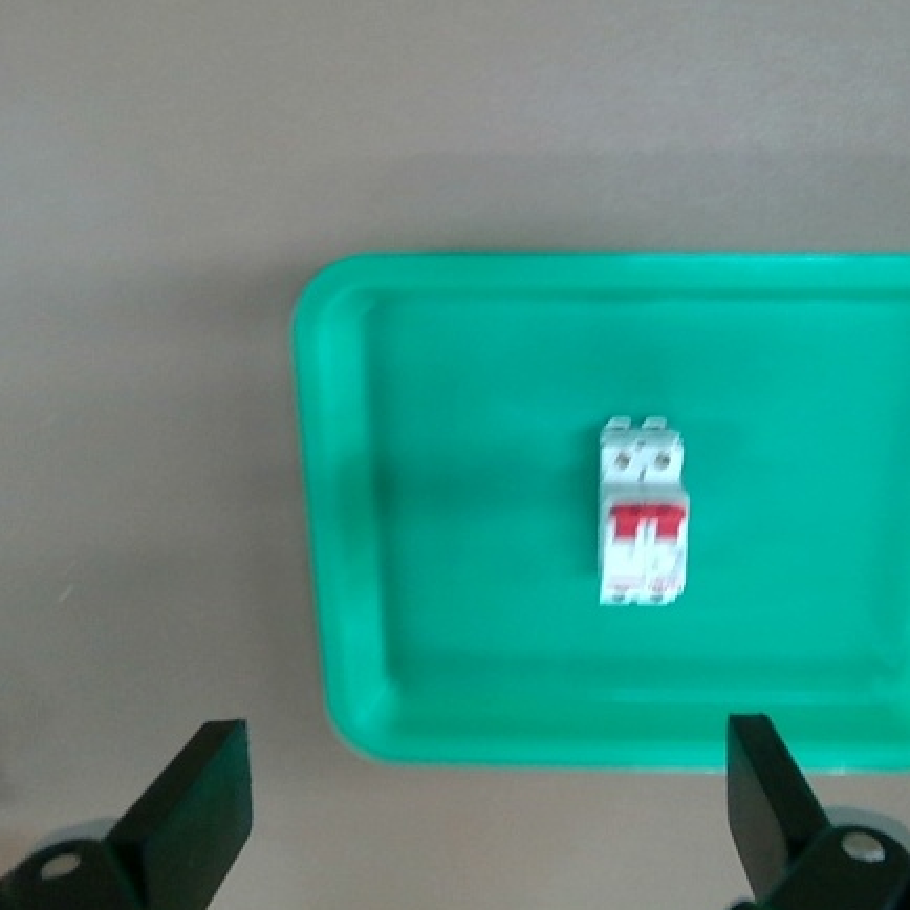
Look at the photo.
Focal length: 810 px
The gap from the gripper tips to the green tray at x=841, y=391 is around 11.2 inches.
